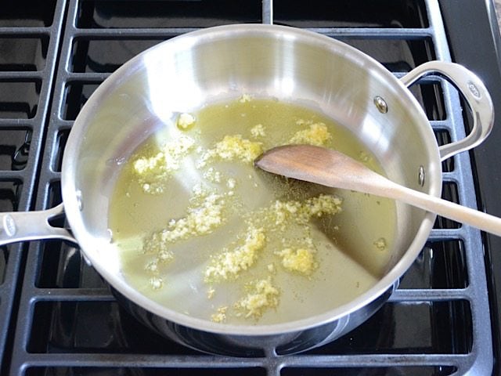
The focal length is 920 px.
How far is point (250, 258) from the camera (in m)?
0.674
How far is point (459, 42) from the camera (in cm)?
74.3
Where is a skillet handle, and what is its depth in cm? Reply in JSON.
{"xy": [470, 97], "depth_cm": 66.0}
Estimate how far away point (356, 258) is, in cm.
68.1
